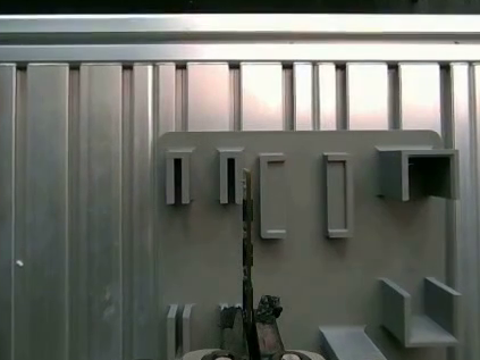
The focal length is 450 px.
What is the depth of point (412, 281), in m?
0.325
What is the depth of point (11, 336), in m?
0.327
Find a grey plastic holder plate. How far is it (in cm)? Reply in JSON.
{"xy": [330, 239], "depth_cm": 32.5}
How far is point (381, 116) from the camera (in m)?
0.334
